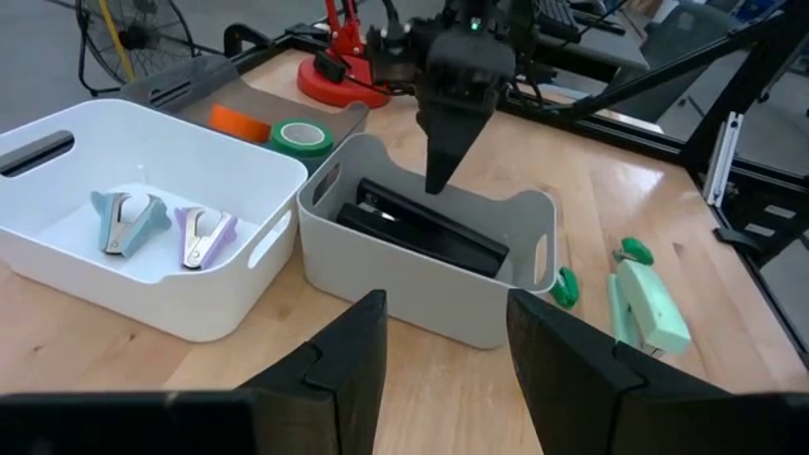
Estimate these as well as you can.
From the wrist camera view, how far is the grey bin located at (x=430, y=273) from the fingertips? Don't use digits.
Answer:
seventeen centimetres
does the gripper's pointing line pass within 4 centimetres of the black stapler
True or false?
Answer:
false
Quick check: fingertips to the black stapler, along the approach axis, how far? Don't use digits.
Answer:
twenty-five centimetres
